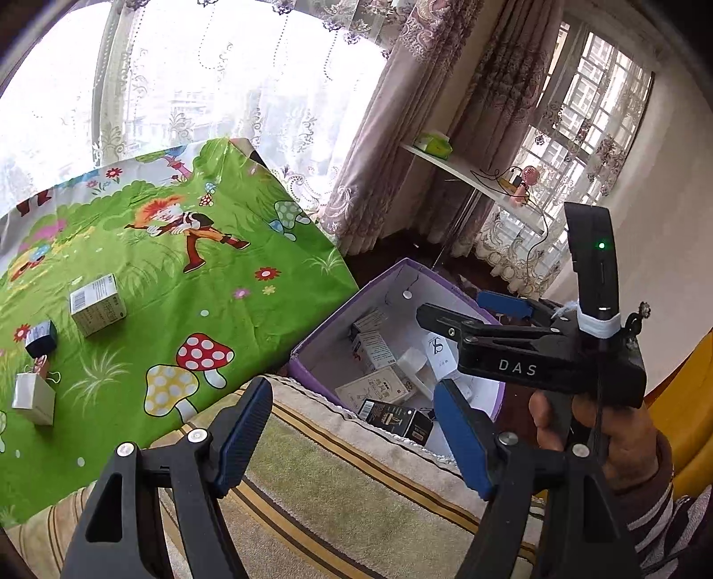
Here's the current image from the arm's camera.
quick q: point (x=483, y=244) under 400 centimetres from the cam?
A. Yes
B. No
A.
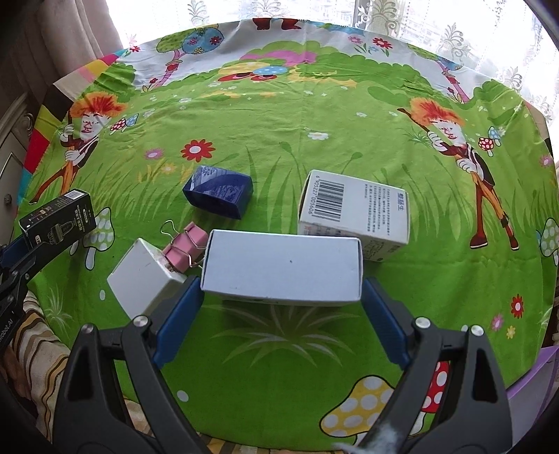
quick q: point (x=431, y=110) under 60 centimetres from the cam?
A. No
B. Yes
B.
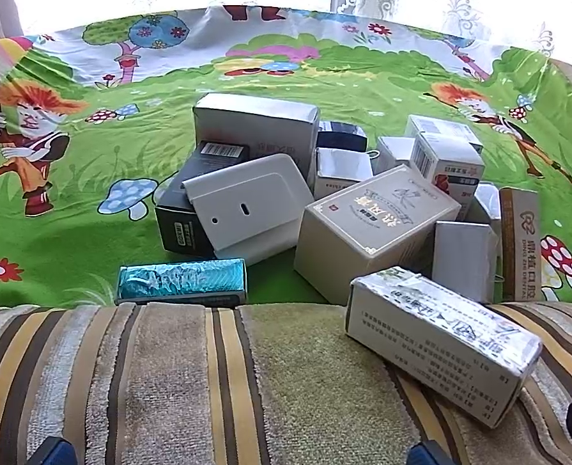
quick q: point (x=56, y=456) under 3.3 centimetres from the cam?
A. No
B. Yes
A.
